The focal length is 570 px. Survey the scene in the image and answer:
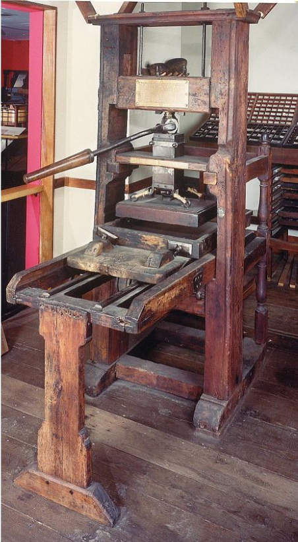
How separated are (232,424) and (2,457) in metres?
1.09

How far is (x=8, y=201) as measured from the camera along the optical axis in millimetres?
3838

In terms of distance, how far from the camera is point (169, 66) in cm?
266

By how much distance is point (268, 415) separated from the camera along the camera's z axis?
9.41 ft

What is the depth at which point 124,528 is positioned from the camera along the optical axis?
6.82 ft

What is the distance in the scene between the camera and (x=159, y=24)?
2578 mm

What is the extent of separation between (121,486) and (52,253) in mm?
2219

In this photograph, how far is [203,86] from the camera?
8.11 ft

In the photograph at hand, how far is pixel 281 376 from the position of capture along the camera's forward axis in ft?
10.7

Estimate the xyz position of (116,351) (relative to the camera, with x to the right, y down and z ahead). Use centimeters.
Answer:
(-18, 45, 315)

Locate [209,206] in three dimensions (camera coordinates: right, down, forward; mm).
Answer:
(291, -310, 2729)

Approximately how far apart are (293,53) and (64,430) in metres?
4.77

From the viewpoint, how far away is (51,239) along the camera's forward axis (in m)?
4.14

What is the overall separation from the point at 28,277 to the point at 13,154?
2.26 meters

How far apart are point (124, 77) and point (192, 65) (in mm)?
2744

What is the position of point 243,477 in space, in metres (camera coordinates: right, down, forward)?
(0.39, 0.86, 2.38)

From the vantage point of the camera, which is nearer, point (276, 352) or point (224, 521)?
point (224, 521)

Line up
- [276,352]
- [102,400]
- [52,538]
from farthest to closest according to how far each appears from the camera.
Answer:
[276,352]
[102,400]
[52,538]

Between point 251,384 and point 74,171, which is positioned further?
point 74,171

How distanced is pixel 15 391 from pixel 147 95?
1646mm

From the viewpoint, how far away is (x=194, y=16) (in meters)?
2.42

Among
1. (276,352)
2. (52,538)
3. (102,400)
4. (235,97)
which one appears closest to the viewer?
(52,538)

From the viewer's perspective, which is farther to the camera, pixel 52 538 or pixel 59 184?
pixel 59 184
